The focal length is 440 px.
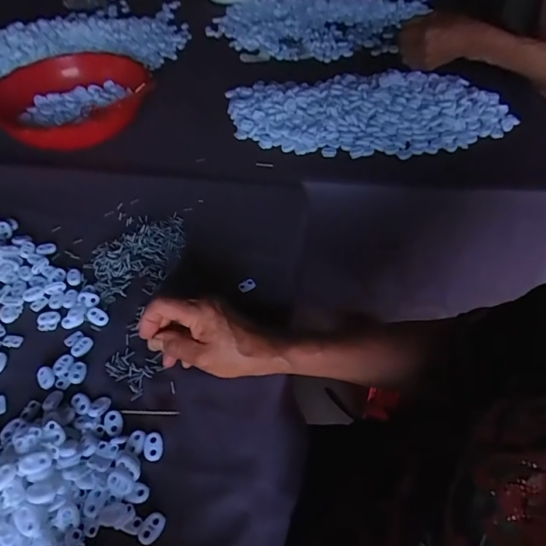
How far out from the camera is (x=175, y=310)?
0.376 meters

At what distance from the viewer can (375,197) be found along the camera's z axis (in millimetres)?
611

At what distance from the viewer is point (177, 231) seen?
0.538 m

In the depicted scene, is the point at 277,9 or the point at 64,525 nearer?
the point at 64,525

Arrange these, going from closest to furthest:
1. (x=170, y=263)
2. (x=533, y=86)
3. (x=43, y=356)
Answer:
1. (x=43, y=356)
2. (x=170, y=263)
3. (x=533, y=86)

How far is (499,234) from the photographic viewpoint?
0.627 metres

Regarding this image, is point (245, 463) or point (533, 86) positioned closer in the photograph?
point (245, 463)

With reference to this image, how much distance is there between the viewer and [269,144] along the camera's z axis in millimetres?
673

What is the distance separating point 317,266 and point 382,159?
0.193m

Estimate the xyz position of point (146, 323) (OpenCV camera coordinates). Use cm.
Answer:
(-11.4, 4.6, 39.4)

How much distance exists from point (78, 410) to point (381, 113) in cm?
56.6

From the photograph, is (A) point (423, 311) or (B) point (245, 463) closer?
(B) point (245, 463)

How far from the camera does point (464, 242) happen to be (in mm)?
647

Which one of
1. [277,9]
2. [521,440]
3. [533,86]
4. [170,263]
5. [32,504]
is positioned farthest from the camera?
[277,9]

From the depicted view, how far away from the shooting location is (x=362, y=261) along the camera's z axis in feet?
2.324

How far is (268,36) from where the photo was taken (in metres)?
0.870

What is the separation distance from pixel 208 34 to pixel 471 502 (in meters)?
0.987

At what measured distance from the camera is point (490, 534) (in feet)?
0.747

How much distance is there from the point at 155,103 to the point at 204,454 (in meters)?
0.506

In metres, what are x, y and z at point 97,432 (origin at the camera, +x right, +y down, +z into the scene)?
(-0.152, 0.138, 0.380)

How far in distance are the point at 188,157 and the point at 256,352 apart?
37.7 centimetres

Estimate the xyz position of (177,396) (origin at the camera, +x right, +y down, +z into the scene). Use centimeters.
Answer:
(-8.8, 11.4, 40.4)

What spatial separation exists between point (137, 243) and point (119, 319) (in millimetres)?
106
